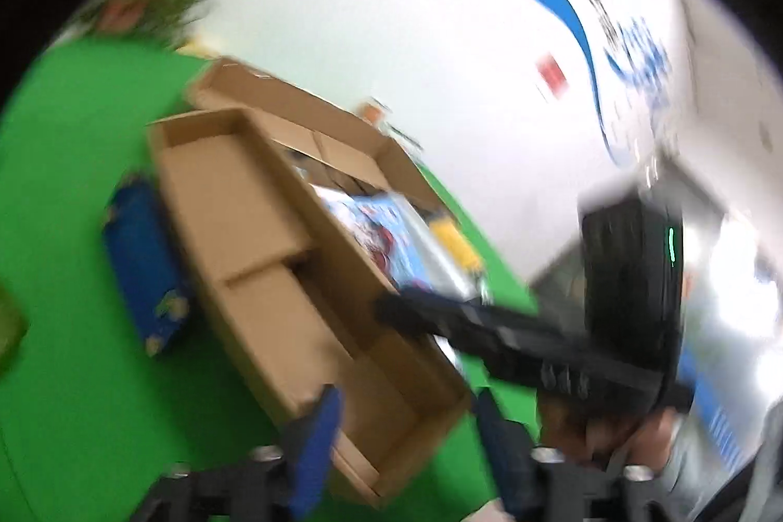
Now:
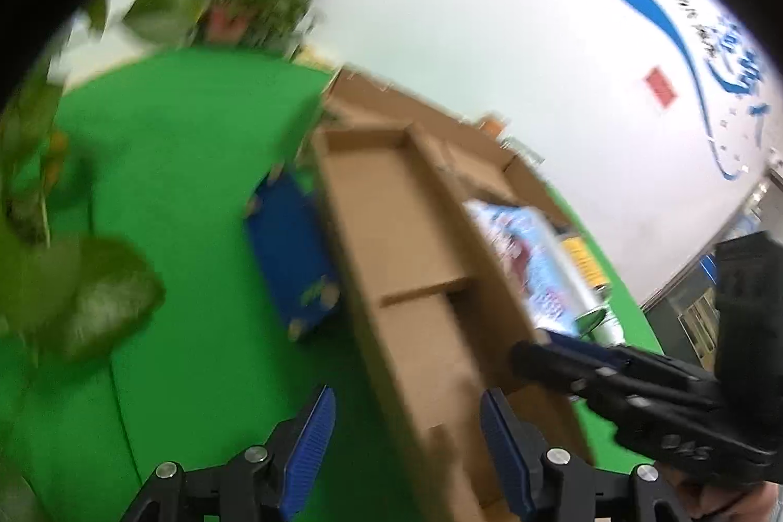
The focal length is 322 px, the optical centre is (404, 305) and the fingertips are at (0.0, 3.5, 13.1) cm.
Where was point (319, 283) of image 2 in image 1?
[170, 293]
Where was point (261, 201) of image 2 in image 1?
[116, 208]
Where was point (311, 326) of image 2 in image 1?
[168, 338]
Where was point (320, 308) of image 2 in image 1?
[174, 319]
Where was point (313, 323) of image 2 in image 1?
[170, 335]
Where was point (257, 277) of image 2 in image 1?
[116, 292]
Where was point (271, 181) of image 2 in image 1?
[125, 186]
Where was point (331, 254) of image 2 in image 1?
[175, 252]
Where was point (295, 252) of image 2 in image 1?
[148, 261]
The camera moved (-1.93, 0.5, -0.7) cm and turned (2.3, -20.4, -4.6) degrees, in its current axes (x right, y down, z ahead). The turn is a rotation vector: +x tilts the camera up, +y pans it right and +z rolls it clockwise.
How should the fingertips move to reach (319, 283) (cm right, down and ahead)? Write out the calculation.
Same point in image 1: (170, 293)
Lens distortion: too large to triangulate
Depth by eye ≈ 17.4 cm
Right of the camera = (x − centre x) × depth ÷ focal length = (319 − 404) × 17.4 ÷ 322 = -4.6 cm
Down from the camera = (y − centre y) × depth ÷ focal length = (283 − 305) × 17.4 ÷ 322 = -1.2 cm
Offset = (right, down, depth) − fingertips = (-4.6, -1.2, 17.4) − (0.0, 3.5, 13.1) = (-4.6, -4.7, 4.3) cm
Would the fingertips close on that exact spot? no
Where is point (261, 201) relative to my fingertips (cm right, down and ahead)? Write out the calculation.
Same point in image 1: (116, 208)
Lens distortion: too large to triangulate
Depth by eye ≈ 20.7 cm
Right of the camera ≈ -10.3 cm
Down from the camera ≈ -7.5 cm
Offset = (right, down, depth) − fingertips = (-10.3, -7.5, 20.7) − (0.0, 3.5, 13.1) = (-10.3, -11.0, 7.6) cm
Would the fingertips close on that exact spot? no
